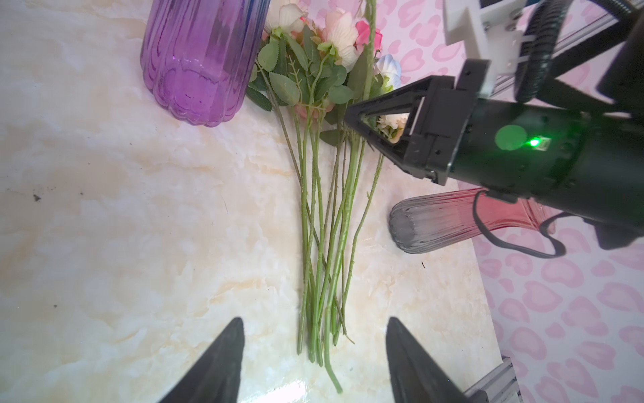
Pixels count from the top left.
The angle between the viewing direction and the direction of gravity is 43°.
